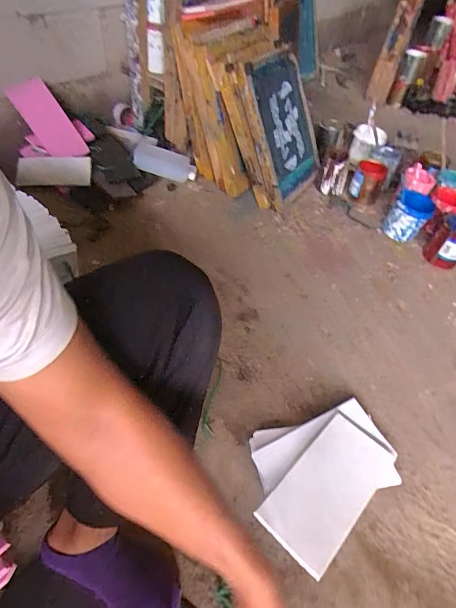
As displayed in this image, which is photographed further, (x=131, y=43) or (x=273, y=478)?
(x=131, y=43)

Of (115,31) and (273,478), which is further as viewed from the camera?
(115,31)

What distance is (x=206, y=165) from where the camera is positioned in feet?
4.414

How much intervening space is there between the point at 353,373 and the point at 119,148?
1051 mm

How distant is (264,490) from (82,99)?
1.390m

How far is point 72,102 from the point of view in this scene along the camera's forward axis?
4.532ft

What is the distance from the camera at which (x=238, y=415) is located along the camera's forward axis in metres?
0.841

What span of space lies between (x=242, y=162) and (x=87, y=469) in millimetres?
1072

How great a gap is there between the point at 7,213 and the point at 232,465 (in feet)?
2.090

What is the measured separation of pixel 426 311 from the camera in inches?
43.08

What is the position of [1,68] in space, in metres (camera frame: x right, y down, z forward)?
(-0.657, -0.685, 1.133)

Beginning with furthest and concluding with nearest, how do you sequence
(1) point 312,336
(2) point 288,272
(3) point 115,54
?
(3) point 115,54 > (2) point 288,272 > (1) point 312,336

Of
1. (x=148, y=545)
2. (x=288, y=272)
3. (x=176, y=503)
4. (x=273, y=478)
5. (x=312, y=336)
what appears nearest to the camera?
(x=176, y=503)

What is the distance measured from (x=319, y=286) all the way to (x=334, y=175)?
44.9cm

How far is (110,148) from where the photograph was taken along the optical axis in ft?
4.296

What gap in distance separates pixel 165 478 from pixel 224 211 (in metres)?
1.056

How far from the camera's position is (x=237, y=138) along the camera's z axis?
118.6 centimetres

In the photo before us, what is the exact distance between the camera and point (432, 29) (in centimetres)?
179.2

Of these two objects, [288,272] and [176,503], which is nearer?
[176,503]

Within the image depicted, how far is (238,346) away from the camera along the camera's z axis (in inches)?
37.74

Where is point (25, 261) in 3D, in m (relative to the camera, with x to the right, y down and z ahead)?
(-0.147, -0.031, 0.284)

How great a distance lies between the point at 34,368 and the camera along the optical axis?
307 millimetres

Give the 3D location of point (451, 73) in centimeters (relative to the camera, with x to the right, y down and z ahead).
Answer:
(111.8, -115.1, 195.1)
